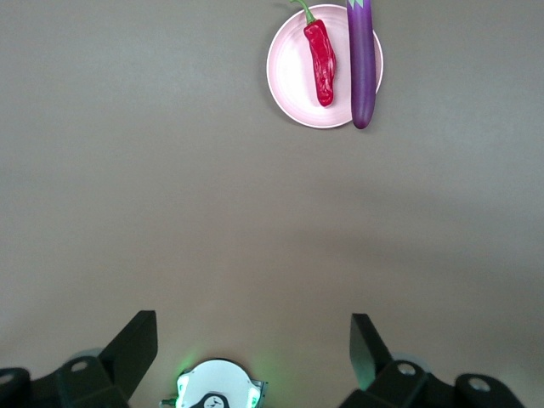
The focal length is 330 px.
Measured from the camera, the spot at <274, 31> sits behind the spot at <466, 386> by 47.5 centimetres.
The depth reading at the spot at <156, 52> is 58.0 centimetres.
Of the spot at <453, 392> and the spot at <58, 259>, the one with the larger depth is the spot at <58, 259>.
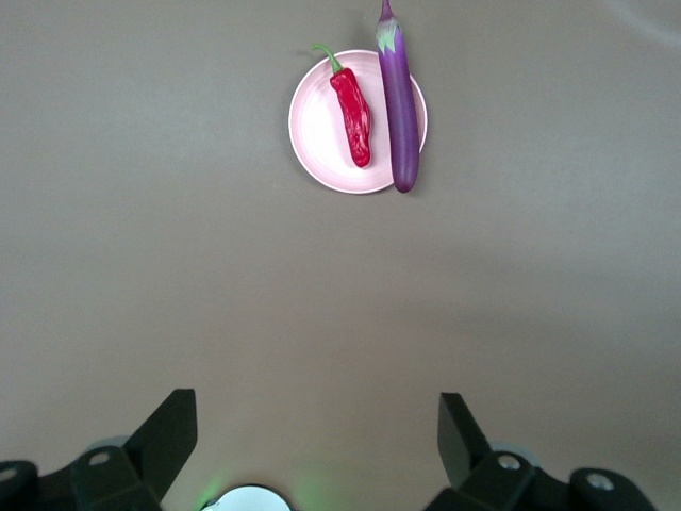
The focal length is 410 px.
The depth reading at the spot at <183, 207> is 63.9 centimetres.
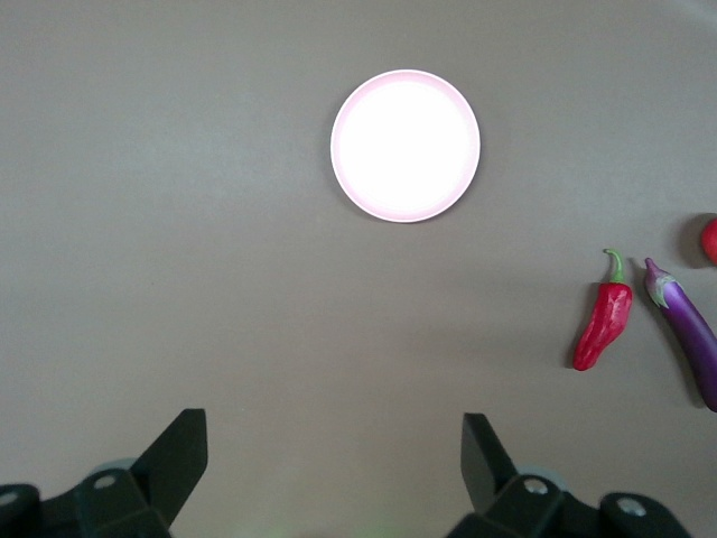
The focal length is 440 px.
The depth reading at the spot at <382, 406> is 65.9 centimetres.
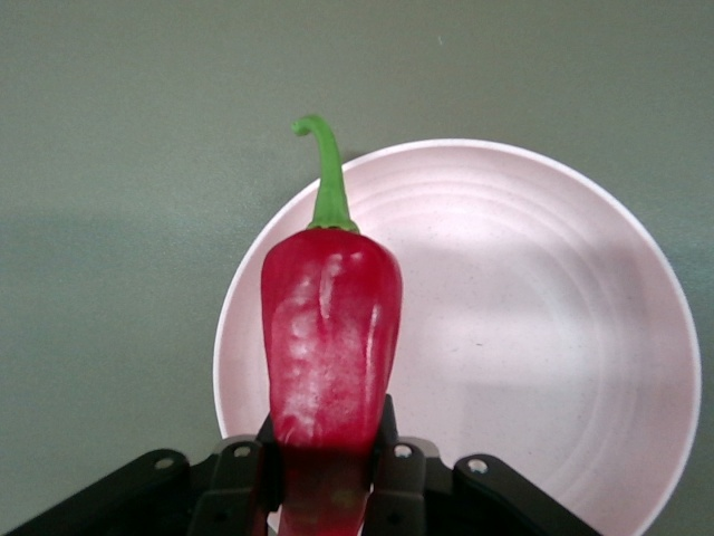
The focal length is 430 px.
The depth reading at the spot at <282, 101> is 20.5 centimetres.
